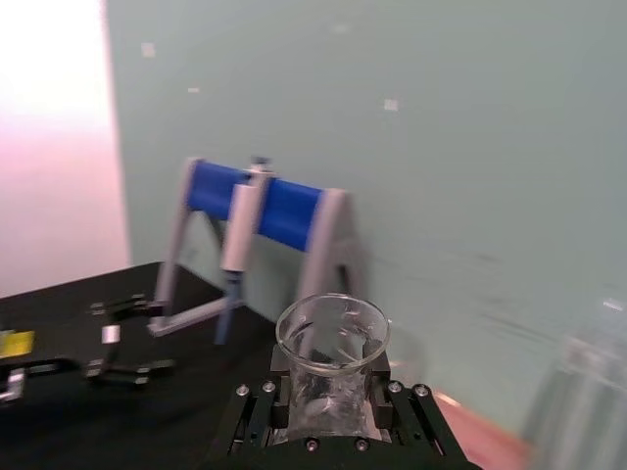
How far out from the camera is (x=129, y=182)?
1.011m

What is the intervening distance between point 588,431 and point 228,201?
450mm

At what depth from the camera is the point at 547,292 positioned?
35.0 cm

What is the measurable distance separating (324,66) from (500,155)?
244mm

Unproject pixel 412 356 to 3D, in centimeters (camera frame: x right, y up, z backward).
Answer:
(10.3, -12.4, -39.1)

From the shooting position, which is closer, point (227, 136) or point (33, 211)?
point (227, 136)

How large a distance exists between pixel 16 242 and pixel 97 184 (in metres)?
0.231

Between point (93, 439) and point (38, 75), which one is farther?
point (38, 75)

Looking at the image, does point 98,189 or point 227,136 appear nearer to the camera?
point 227,136

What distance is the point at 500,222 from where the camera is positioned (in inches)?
14.46

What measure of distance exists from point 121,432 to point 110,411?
0.127 feet

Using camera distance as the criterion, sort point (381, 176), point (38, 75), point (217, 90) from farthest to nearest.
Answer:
point (38, 75) → point (217, 90) → point (381, 176)

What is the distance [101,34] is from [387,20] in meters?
0.820

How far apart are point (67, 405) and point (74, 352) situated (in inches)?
6.03

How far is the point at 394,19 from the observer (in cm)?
40.2

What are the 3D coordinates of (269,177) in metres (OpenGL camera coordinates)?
(-0.048, 0.067, -0.452)

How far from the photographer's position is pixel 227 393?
0.489 meters

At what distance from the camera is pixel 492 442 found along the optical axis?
0.371m

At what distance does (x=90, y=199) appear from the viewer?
101.1cm

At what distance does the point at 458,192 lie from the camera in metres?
0.392

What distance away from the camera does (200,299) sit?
2.368 feet

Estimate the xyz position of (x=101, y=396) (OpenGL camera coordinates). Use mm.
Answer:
(-257, -198, -469)

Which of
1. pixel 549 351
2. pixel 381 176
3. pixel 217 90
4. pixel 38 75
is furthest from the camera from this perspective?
pixel 38 75
